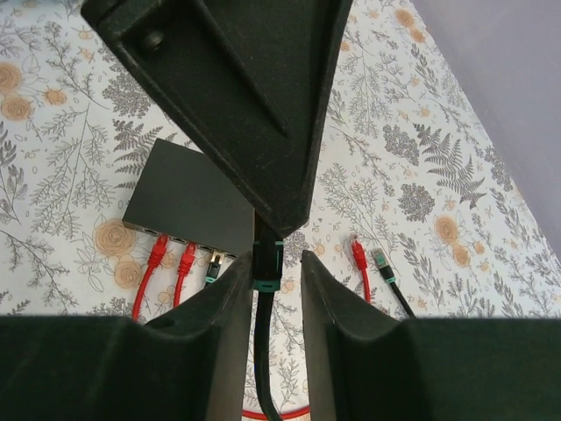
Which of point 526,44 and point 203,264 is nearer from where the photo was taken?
point 203,264

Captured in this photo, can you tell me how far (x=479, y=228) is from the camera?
50.5 centimetres

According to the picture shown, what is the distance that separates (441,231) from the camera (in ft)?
1.581

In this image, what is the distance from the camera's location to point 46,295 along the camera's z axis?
319mm

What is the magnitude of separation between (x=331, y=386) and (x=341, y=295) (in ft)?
0.118

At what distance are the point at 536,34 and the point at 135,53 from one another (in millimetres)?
614

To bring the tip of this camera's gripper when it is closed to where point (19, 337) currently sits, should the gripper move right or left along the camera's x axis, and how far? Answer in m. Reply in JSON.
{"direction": "left", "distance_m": 0.024}

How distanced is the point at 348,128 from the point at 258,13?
0.413 metres

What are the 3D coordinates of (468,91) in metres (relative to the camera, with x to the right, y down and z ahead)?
(0.328, -0.215, 0.597)

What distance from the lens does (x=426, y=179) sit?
503 mm

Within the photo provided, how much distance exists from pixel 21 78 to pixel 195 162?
8.32 inches

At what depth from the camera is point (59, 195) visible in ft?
1.143

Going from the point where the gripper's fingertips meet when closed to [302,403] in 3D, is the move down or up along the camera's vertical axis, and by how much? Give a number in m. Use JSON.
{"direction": "down", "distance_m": 0.179}

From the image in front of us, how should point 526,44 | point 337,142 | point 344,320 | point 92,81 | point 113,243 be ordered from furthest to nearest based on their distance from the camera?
point 526,44 > point 337,142 > point 92,81 > point 113,243 > point 344,320

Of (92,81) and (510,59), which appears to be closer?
(92,81)

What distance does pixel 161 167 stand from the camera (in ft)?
1.192

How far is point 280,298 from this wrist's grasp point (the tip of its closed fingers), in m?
0.247

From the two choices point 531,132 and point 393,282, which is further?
point 531,132

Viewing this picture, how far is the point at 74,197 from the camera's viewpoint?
35.2 centimetres

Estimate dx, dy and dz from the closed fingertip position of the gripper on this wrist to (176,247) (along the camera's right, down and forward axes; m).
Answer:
(-0.110, 0.017, 0.218)

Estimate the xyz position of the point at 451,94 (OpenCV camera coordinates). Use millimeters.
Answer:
(290, -204, 580)

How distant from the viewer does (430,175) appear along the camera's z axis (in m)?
0.508

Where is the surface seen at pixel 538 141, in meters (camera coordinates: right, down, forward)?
(0.401, -0.113, 0.529)

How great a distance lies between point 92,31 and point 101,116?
0.388 ft

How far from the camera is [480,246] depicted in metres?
0.496

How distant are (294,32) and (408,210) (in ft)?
1.374

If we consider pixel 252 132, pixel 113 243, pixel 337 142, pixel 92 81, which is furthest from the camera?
pixel 337 142
